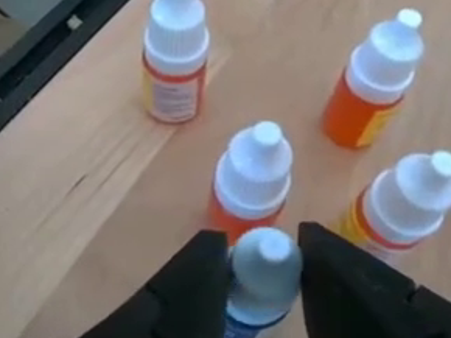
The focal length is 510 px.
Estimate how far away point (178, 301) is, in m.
0.07
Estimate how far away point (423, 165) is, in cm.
10.8
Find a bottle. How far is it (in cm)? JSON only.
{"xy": [378, 73], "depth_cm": 13.3}
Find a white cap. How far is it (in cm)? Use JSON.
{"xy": [254, 162], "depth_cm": 10.8}
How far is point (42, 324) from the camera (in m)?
0.13
